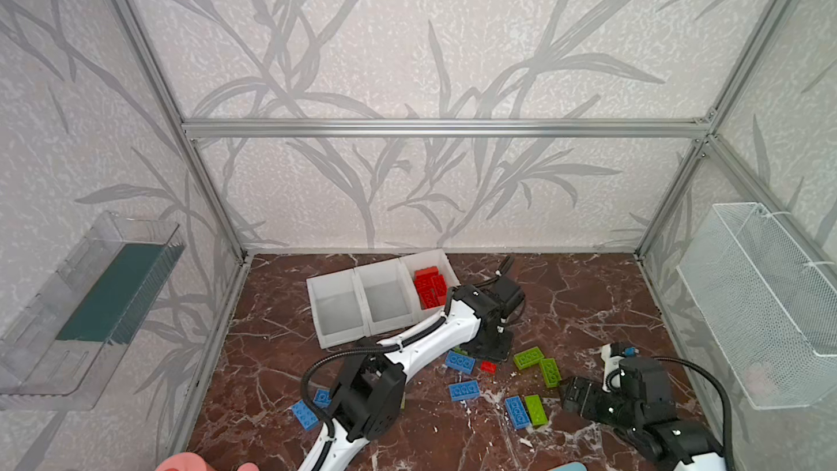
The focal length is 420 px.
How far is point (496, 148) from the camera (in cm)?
102.9
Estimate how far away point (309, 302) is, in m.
1.020
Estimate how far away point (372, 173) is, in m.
1.080
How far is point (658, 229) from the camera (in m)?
1.185
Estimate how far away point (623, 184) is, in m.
1.109
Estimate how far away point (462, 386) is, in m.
0.943
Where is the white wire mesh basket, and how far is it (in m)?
(771, 335), 0.802 m
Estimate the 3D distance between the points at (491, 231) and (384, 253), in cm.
31.6
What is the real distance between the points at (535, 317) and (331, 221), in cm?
61.5
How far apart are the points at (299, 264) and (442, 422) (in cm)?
61.0
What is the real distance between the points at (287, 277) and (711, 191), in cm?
108.8
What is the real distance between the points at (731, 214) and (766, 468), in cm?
52.2
